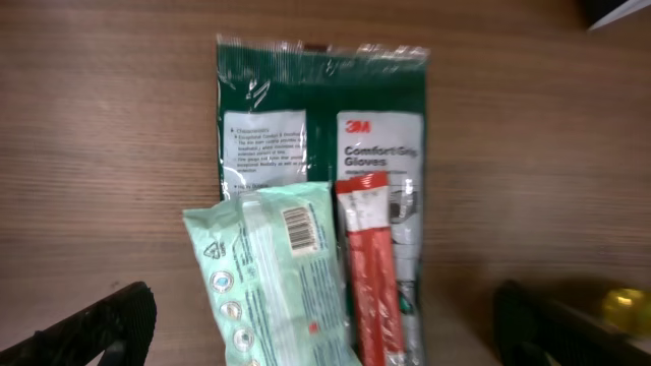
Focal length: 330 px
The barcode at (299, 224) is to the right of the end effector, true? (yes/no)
no
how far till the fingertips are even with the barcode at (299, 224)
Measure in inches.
3.5 in
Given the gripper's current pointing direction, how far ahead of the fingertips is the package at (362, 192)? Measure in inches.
4.4 in
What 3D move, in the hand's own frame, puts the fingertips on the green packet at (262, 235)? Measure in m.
left: 0.035 m; down: 0.035 m; forward: 0.082 m
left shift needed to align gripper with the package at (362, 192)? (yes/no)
no
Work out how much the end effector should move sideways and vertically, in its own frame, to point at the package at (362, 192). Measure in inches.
right: 0.9 in; down: 0.9 in
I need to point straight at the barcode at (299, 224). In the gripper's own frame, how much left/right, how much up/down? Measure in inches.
left: 0.6 in; down: 1.3 in
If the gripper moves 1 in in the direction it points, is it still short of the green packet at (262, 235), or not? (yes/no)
yes
